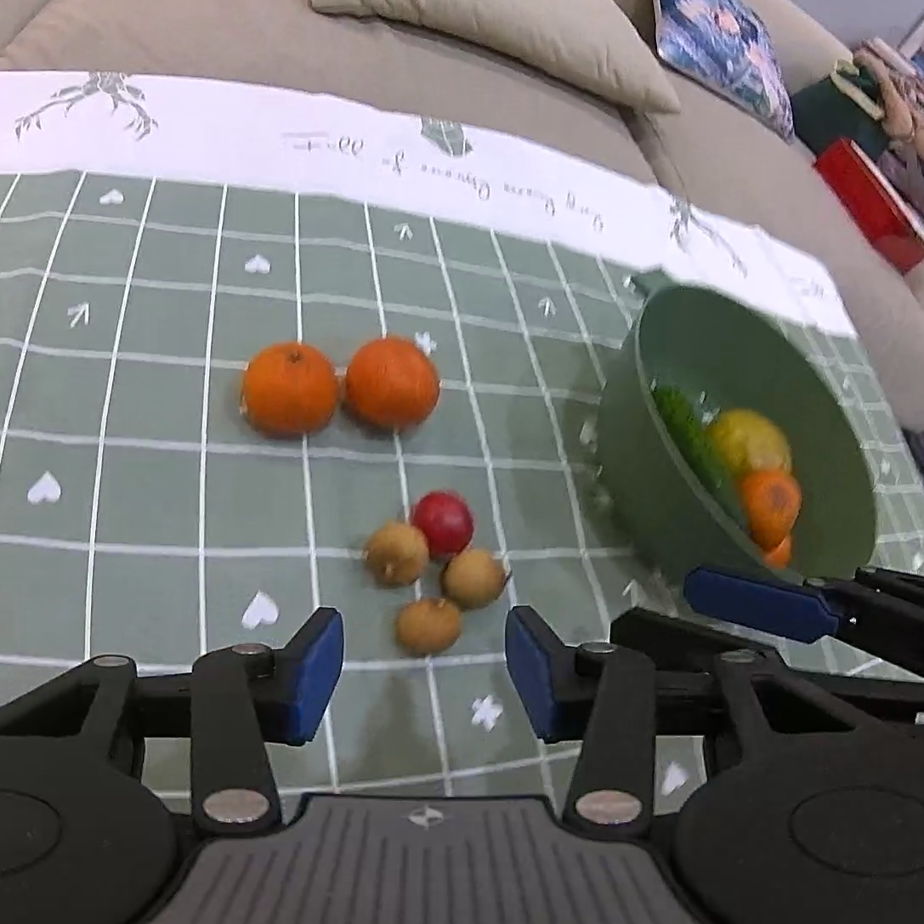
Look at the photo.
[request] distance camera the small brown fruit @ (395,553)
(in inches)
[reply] about 10.2 in
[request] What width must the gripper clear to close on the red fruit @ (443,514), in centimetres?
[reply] about 2.3 cm
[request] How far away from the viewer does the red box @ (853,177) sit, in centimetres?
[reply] about 85.5 cm
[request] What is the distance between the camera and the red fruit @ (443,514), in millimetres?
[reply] about 275 mm
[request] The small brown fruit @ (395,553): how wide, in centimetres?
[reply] about 2.7 cm
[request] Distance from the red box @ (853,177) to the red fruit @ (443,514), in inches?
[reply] about 43.5 in
